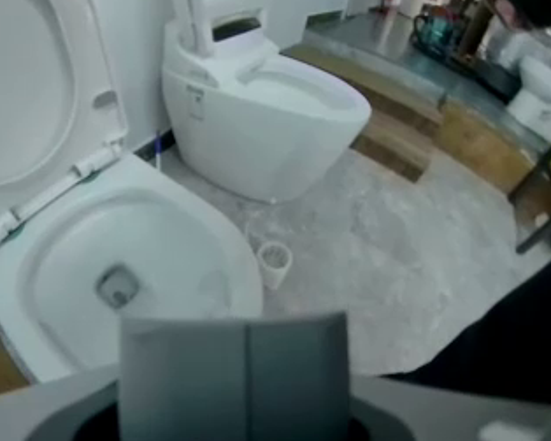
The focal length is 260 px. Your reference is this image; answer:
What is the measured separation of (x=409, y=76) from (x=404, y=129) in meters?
0.483

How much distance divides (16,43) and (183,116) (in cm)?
59.0

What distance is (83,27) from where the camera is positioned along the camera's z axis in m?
0.256

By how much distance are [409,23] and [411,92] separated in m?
2.749

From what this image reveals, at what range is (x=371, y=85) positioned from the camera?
145.1cm

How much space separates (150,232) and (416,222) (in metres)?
1.083

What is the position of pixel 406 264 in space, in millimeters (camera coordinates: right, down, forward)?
(492, 158, 979)

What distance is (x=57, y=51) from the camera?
0.805 ft

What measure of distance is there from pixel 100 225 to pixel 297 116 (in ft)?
1.719

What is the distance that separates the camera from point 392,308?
33.49 inches

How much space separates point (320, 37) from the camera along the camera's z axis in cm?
166.1

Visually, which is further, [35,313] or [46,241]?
[46,241]

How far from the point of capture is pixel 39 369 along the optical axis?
0.683 feet

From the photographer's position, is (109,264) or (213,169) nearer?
(109,264)

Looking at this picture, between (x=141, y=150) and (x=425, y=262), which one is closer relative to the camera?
(x=141, y=150)

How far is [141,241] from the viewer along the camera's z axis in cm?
47.7

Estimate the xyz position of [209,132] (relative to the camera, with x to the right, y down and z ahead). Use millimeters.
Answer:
(-193, -271, 772)

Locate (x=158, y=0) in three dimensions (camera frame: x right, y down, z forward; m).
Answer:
(-0.312, -0.679, 0.623)

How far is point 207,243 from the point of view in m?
0.405

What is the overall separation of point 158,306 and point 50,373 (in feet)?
0.884

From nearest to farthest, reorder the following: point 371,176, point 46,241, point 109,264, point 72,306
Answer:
point 46,241 → point 72,306 → point 109,264 → point 371,176

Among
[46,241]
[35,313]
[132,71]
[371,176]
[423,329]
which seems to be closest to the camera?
[35,313]

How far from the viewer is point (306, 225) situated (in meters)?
0.962
